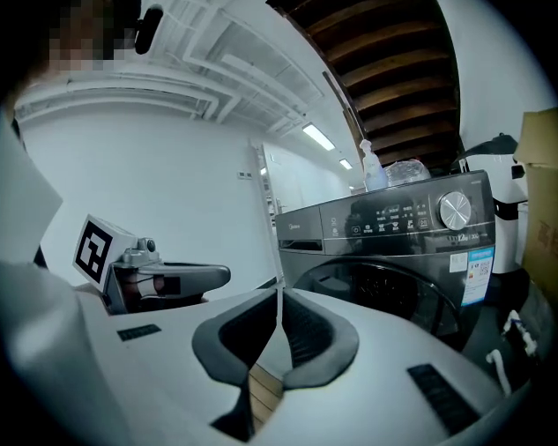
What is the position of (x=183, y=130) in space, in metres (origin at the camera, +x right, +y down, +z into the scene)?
(-1.026, -0.993, 1.082)

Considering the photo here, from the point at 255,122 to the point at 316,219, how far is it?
2.184 m

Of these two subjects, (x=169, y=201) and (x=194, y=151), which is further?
(x=194, y=151)

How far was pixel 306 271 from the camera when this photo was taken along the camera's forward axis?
385mm

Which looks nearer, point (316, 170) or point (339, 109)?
point (339, 109)

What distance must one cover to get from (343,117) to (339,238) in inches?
106.96

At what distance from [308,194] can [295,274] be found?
2401mm

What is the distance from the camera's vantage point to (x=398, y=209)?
198mm

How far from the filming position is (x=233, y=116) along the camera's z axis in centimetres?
156.7

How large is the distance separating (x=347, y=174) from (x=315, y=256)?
4844 millimetres

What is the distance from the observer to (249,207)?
1608 millimetres

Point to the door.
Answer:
(385, 292)

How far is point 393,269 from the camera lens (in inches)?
7.91

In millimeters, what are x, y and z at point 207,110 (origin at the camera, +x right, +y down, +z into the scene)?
(-816, -1283, 1141)

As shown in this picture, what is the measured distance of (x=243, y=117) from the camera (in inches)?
64.14

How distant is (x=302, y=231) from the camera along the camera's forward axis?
38.2 cm

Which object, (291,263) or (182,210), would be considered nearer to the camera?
(291,263)

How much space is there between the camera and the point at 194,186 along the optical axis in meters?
1.160
